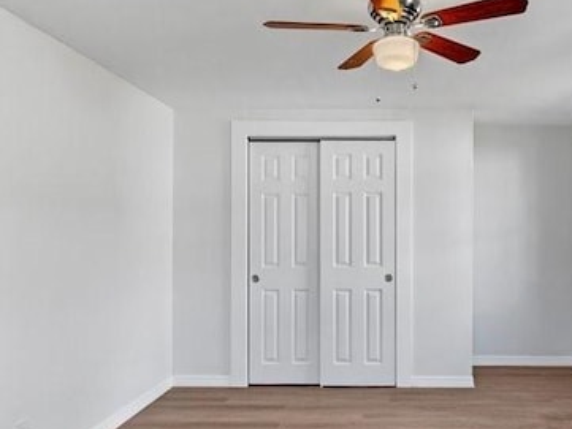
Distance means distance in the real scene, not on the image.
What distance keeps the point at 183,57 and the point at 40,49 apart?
745mm

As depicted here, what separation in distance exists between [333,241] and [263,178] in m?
0.79

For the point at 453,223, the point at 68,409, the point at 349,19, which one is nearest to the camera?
the point at 349,19

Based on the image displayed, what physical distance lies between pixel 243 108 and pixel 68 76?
161 centimetres

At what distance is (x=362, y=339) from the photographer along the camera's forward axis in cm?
462

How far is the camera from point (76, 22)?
298 cm

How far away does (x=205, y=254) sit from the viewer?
482cm

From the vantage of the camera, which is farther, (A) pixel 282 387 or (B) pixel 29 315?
(A) pixel 282 387

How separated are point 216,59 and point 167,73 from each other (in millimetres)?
502

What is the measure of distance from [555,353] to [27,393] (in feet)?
14.3

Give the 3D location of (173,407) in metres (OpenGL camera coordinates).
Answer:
(-0.80, -1.41, -4.26)

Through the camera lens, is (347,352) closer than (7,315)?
No

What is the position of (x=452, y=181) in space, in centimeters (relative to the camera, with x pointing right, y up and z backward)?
(138, 27, -453)

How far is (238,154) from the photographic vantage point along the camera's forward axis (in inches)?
188

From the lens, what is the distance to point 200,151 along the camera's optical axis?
191 inches

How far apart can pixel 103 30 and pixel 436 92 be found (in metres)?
2.22

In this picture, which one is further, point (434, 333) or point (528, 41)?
point (434, 333)

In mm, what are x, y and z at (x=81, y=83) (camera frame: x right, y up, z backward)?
(-1169, 764, -3521)

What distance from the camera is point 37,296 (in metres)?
3.05

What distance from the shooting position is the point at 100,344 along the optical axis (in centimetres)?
369

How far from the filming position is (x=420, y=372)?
4.53 metres

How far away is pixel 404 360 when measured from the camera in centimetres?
454

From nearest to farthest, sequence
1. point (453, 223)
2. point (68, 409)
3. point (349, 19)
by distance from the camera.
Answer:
point (349, 19), point (68, 409), point (453, 223)
